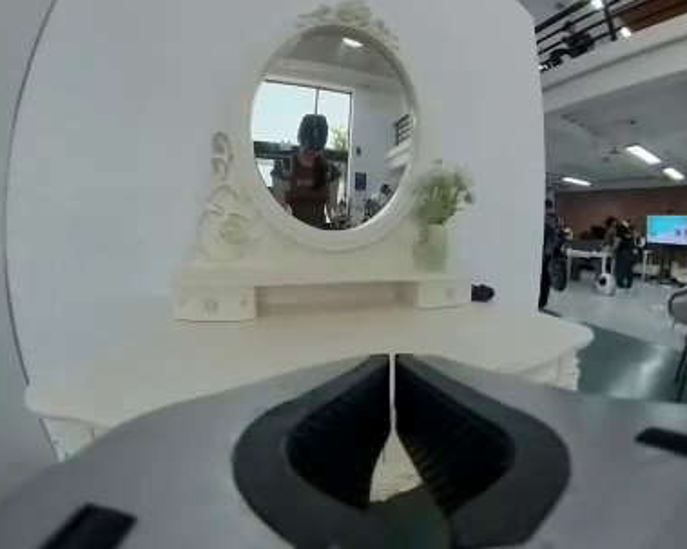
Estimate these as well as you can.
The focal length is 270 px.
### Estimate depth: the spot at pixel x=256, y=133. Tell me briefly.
Maybe 0.605 meters.

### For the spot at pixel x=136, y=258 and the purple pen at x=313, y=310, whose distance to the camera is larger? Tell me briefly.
This image doesn't seem to have a purple pen in it.

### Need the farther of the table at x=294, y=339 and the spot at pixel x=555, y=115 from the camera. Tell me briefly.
Farther: the spot at pixel x=555, y=115

